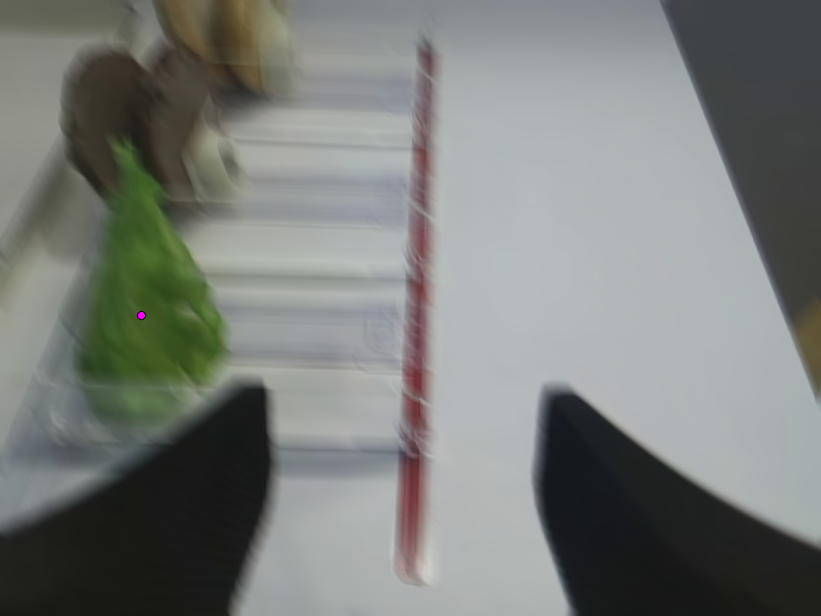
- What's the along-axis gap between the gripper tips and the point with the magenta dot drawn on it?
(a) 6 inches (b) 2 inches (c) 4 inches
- (a)
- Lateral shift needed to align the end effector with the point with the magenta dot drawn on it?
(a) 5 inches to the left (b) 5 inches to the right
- (a)
